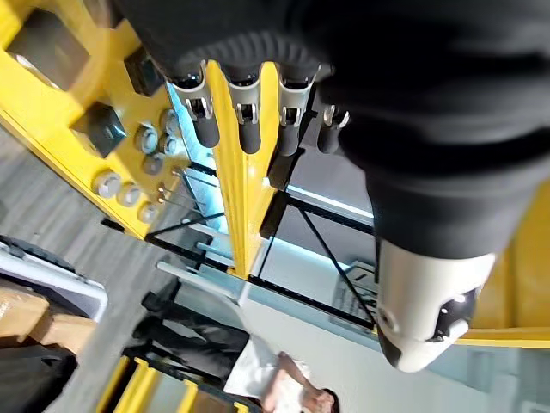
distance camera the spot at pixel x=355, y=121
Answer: 7.3 centimetres
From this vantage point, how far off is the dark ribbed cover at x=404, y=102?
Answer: 5.5 centimetres
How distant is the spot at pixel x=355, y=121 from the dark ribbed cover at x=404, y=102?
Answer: 1.9 centimetres
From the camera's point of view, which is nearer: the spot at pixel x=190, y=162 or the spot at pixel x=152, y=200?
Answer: the spot at pixel x=152, y=200
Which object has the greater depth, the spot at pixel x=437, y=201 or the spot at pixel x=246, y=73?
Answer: the spot at pixel x=246, y=73
